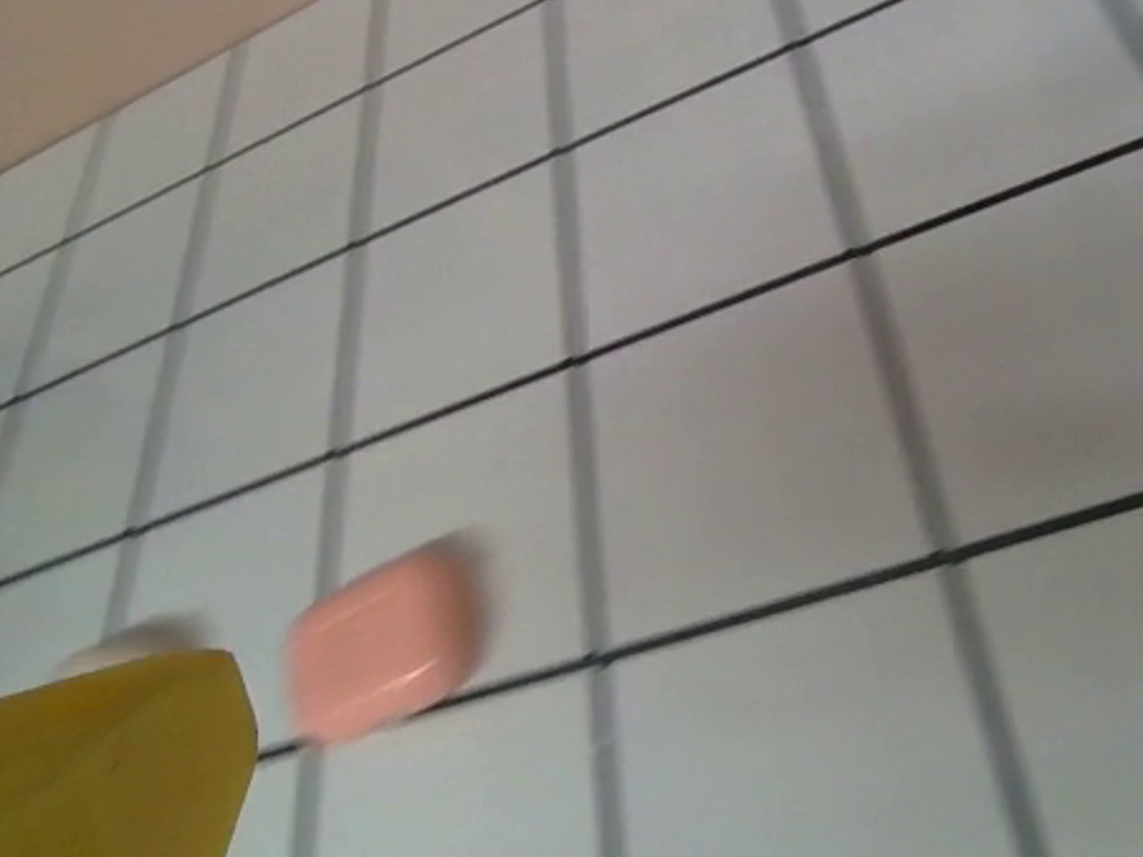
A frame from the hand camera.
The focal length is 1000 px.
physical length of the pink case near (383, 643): 6.3 cm
